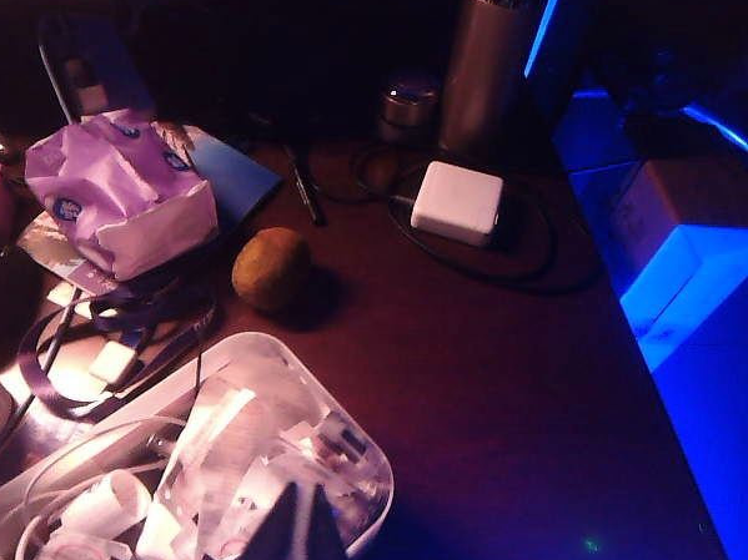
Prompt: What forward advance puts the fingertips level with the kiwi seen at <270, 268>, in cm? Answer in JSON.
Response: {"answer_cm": 32.7}

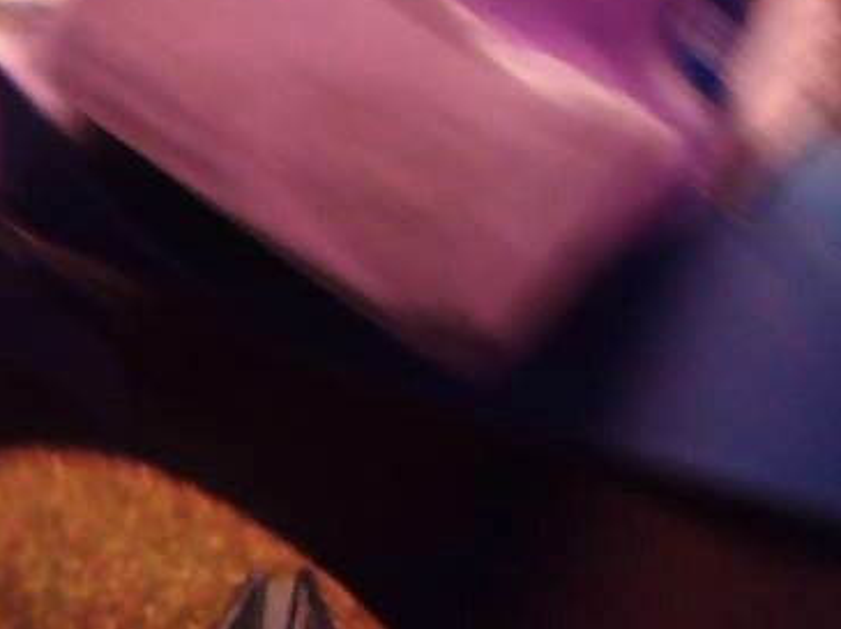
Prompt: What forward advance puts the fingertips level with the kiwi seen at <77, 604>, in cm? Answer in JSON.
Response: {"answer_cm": 1.1}

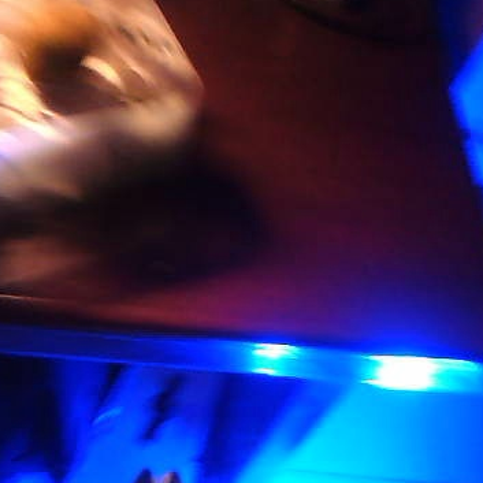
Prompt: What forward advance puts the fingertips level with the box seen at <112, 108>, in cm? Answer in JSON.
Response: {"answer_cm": 35.6}

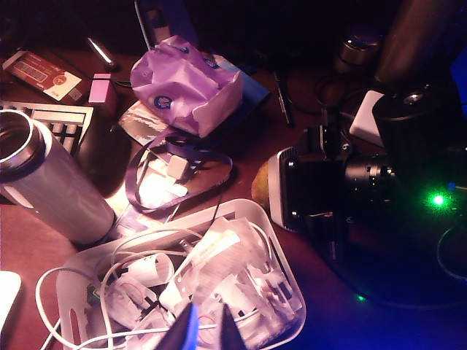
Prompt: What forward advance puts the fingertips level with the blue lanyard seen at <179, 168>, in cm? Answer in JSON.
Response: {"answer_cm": 34.2}

